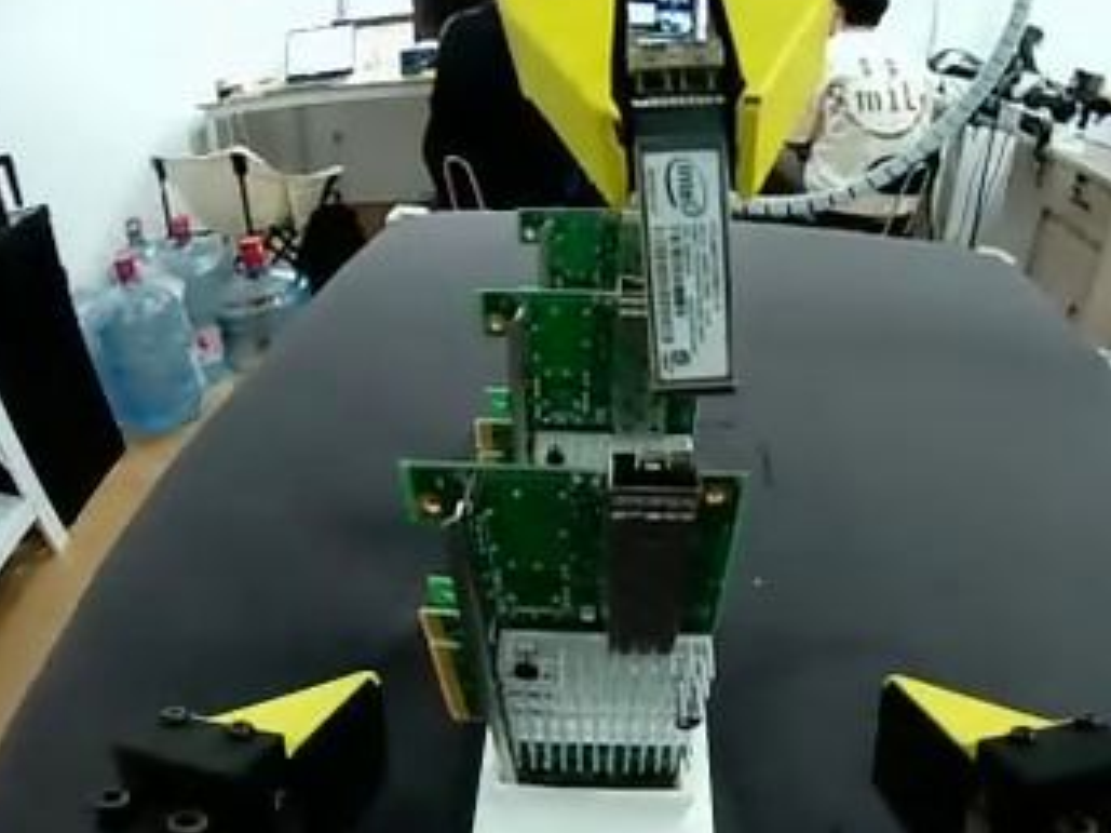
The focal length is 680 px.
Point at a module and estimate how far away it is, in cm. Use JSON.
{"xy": [571, 614], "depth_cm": 14.5}
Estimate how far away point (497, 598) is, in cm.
14.2
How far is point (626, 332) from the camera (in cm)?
18.8
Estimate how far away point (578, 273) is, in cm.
25.9
